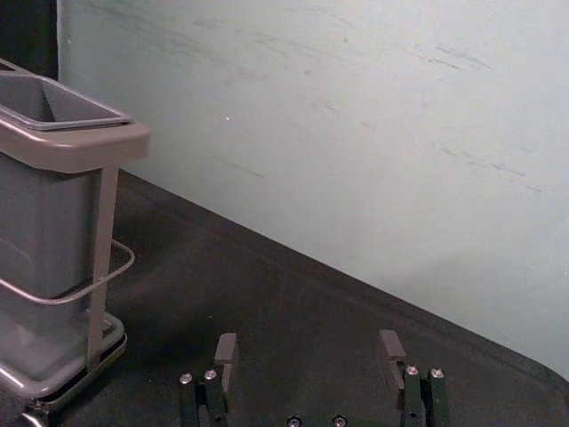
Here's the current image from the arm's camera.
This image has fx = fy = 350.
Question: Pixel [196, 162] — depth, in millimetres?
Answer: Approximately 772 mm.

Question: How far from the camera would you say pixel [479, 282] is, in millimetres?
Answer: About 679 mm from the camera.

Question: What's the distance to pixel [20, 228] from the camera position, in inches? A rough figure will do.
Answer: 6 in, roughly.

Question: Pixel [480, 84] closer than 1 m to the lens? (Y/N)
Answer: Y

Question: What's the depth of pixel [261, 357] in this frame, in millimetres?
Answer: Approximately 281 mm.

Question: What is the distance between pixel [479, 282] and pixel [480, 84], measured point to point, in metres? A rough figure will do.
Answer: About 0.37 m.

